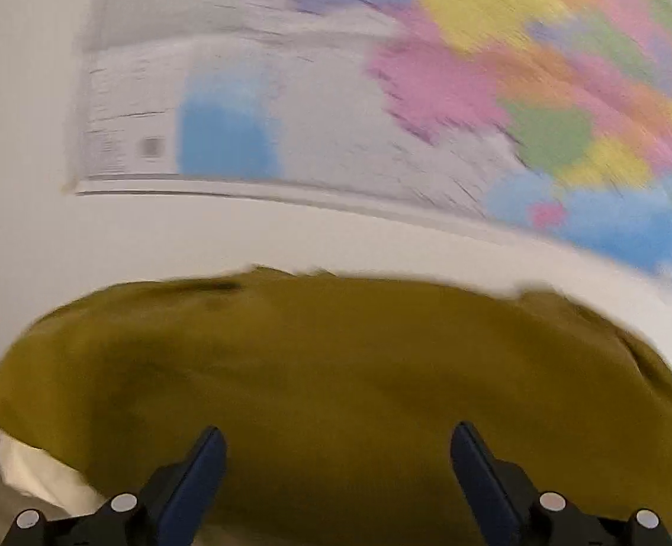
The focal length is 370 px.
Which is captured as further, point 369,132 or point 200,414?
point 369,132

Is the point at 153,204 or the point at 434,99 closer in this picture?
the point at 434,99

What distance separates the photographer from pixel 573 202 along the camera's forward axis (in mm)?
289

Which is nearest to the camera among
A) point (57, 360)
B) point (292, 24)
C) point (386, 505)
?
point (386, 505)

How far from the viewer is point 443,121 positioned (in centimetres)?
28.0

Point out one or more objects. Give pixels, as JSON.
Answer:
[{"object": "mustard-yellow garment", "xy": [335, 402]}]

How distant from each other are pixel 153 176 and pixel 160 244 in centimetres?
7.9

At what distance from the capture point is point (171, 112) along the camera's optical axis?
0.988 feet

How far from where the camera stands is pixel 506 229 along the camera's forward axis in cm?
31.6

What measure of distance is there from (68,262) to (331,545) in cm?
48.0

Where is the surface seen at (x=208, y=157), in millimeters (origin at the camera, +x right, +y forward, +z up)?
(-120, 321, 113)

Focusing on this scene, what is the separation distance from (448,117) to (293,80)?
13.1 cm

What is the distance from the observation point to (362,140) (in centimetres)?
29.9

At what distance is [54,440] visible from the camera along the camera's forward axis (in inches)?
5.10

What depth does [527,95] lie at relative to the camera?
253 millimetres

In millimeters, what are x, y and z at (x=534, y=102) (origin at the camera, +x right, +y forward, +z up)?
(166, 254, 152)

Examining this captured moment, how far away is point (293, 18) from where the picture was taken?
0.821 ft

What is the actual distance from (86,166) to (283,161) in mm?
237
